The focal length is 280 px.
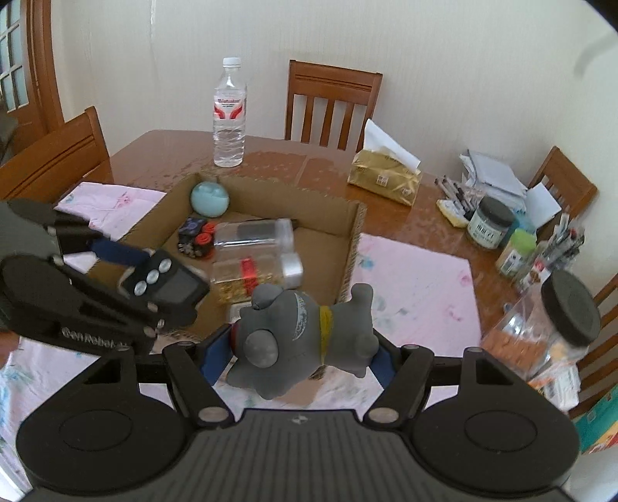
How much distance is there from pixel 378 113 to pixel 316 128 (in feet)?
0.95

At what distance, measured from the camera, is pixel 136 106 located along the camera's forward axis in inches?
49.84

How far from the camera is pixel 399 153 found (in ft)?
1.49

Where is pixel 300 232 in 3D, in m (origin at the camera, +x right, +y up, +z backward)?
(-0.012, 0.026, -0.409)

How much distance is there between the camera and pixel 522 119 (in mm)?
964

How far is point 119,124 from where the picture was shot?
135.6cm

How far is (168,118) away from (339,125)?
915 mm

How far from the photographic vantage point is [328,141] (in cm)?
123.2

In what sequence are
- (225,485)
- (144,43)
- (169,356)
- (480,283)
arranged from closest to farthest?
1. (225,485)
2. (169,356)
3. (480,283)
4. (144,43)

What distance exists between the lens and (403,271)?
39.0cm

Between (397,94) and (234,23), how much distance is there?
0.79 metres

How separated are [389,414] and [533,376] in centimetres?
30.0

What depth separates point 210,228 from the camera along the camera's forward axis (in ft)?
1.13

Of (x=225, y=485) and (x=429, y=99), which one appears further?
(x=429, y=99)

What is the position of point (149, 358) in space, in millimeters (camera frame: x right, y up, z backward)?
(-53, -35, -79)

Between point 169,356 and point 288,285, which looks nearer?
point 169,356

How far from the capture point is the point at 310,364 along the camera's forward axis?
0.11 meters
